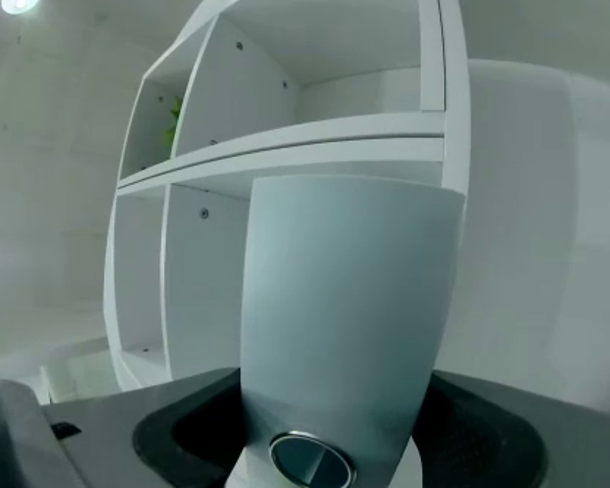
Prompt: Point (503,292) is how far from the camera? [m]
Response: 0.248 metres

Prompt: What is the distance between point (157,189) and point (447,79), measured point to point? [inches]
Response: 15.8 inches

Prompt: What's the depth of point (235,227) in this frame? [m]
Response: 0.367 metres

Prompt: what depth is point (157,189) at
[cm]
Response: 33.5 centimetres

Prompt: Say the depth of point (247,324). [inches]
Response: 2.5 inches

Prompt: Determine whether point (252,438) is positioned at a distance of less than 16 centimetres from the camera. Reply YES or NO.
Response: YES

